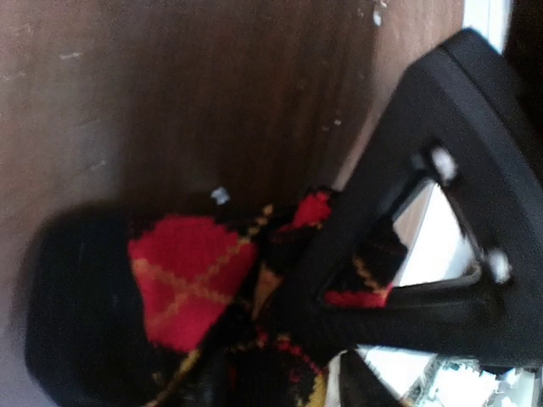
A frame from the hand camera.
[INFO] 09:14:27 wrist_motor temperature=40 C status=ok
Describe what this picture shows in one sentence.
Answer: A blurry close-up shows black knitted fabric with red diamonds and yellow criss-cross lines, like argyle socks, on a dark brown wood-look surface, with a black gripper part in front of it.
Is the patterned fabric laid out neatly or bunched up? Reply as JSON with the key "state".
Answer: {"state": "bunched up"}
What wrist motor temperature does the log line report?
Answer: 40 C
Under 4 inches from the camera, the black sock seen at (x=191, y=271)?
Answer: Yep.
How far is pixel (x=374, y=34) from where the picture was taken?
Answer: 3.6 inches.
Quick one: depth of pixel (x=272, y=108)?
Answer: 3.1 inches.
